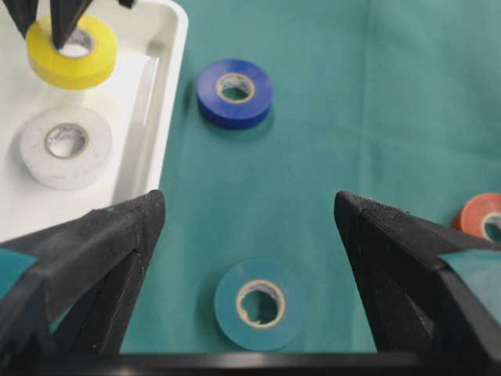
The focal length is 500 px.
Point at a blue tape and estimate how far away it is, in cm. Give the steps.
Pixel: (237, 113)
Edge pixels: (197, 94), (272, 94)
Size in pixels = 272 - 197 = 75 px
Physical size: about 7.3 cm
Distance from the camera = focal length * physical size / size in pixels = 500 * 7.3 / 75 = 48.7 cm
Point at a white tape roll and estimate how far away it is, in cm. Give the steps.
Pixel: (65, 141)
Edge pixels: (20, 148), (110, 148)
Size in pixels = 110 - 20 = 90 px
Physical size: about 7.5 cm
Distance from the camera = focal length * physical size / size in pixels = 500 * 7.5 / 90 = 41.7 cm
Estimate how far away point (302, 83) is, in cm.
51.9
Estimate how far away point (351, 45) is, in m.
0.553
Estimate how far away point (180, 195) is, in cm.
44.2
